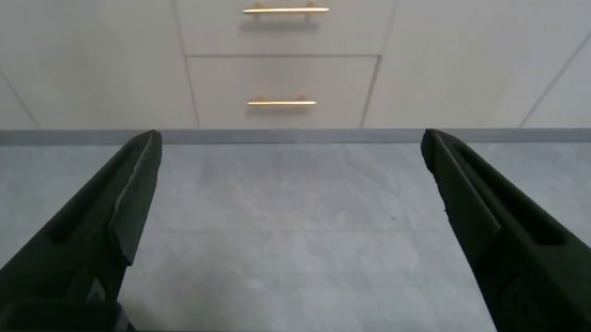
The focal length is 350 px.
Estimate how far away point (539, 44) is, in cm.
75.8
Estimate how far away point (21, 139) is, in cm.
94.8
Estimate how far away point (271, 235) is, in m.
0.787
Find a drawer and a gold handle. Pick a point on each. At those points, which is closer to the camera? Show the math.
Drawer: at (330, 78), depth ~ 80.4 cm
Gold handle: at (311, 9), depth ~ 65.5 cm
Depths: 65.5 < 80.4
Answer: gold handle
